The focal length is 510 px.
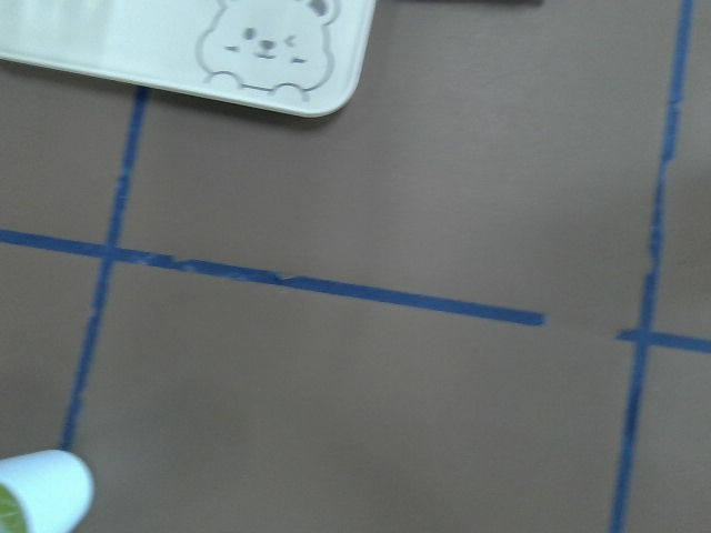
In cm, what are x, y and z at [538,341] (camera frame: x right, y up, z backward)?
(13.1, -5.5, -37.1)

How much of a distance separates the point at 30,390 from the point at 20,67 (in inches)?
9.60

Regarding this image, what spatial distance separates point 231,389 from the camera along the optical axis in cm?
36.8

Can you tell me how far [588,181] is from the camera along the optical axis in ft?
1.254

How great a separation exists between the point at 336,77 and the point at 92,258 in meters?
0.225

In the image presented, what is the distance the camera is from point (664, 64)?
0.391 m

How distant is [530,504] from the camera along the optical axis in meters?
0.361

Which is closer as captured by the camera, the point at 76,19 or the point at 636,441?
the point at 636,441

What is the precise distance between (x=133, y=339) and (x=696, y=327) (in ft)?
1.338

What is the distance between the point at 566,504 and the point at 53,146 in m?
0.456

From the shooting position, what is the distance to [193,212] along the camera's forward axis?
0.380 meters

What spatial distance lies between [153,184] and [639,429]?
0.395 metres

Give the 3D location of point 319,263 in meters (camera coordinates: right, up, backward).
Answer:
(-0.028, 0.001, -0.377)

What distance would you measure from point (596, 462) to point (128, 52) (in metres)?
0.458

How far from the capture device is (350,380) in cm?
36.9

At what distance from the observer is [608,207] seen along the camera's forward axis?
1.248ft

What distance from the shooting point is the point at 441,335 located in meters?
0.372

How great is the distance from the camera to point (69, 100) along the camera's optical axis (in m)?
0.388

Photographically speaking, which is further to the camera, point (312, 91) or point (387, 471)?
point (312, 91)

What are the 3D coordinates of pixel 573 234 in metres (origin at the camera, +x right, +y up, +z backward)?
(0.160, 0.022, -0.379)

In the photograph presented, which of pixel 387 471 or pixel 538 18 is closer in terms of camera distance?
pixel 387 471
